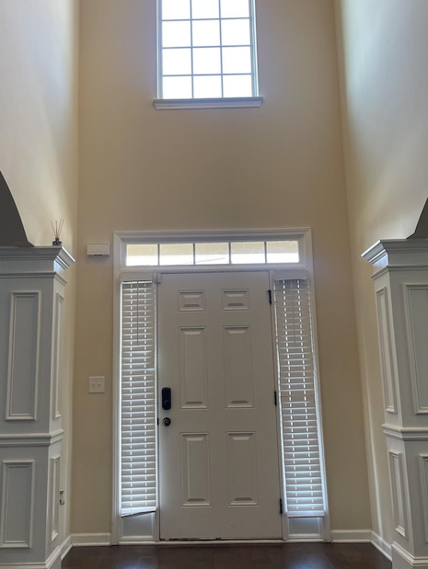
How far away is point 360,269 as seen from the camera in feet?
15.0

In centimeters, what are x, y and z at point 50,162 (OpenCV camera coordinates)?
(-117, -87, 399)

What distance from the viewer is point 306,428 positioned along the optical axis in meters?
4.60

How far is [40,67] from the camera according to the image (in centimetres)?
383

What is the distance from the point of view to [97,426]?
4.57 meters

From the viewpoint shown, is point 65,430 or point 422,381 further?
point 65,430

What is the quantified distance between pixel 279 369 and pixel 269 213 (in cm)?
130

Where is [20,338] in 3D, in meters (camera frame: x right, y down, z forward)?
(-1.17, 0.33, 3.45)

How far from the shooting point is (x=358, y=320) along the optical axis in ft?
15.4

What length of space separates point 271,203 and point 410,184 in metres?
1.56

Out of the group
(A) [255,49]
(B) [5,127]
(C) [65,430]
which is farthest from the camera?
(A) [255,49]

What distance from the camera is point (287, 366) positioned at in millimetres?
4660

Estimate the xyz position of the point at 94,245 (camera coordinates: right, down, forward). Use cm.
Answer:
(-101, -33, 476)

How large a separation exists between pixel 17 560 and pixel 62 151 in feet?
9.23

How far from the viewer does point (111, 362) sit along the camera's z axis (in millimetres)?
4635

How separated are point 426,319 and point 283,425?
154 cm

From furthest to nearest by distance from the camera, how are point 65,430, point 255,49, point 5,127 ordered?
point 255,49, point 65,430, point 5,127

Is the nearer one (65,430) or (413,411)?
(413,411)

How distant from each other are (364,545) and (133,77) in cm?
426

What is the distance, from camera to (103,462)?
4.53 m

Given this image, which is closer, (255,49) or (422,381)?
(422,381)

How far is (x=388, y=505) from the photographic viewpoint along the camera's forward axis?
4117 millimetres

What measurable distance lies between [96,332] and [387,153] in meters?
2.62
